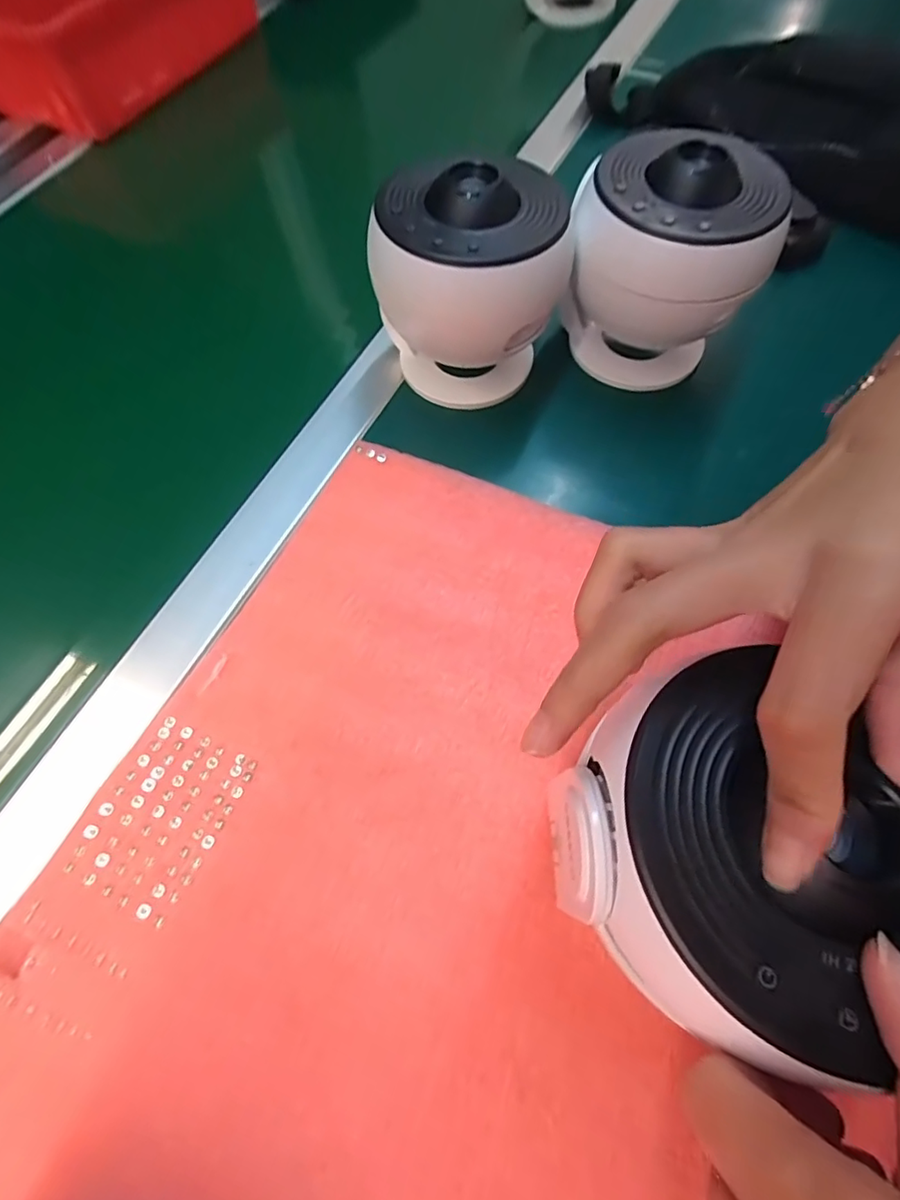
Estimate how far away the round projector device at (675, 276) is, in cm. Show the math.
Edges: (664, 128), (664, 389)
Actual size ≈ 16.1 cm
Size in the image = 389 − 128 = 261 px
Focal length ≈ 530 px
Distance = focal length × actual size / size in the image = 530 × 16.1 / 261 = 32.7 cm
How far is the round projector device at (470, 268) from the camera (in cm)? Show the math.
Edges: (470, 156), (470, 410)
Actual size ≈ 15.2 cm
Size in the image = 410 − 156 = 254 px
Distance = focal length × actual size / size in the image = 530 × 15.2 / 254 = 31.7 cm
